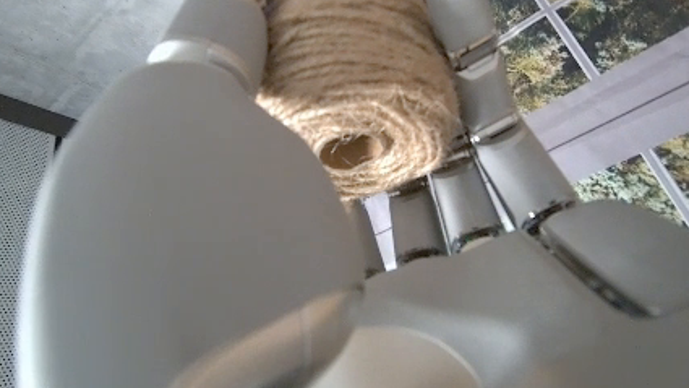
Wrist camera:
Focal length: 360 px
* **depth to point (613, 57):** 42.9 cm.
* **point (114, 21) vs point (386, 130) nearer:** Point (386, 130).
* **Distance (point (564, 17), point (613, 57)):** 8.5 cm.
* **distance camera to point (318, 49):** 9.1 cm.
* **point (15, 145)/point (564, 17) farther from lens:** Point (15, 145).
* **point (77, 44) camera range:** 100.8 cm.
